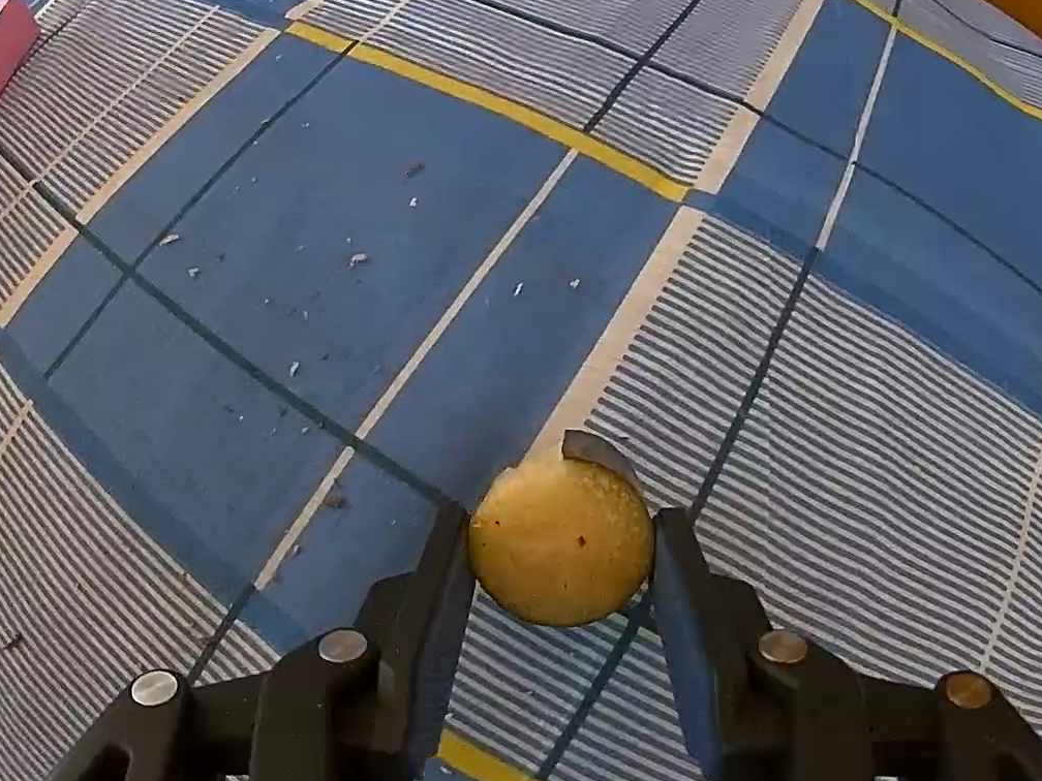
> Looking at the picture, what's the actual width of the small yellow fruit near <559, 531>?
33 mm
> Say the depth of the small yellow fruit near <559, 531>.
108 mm
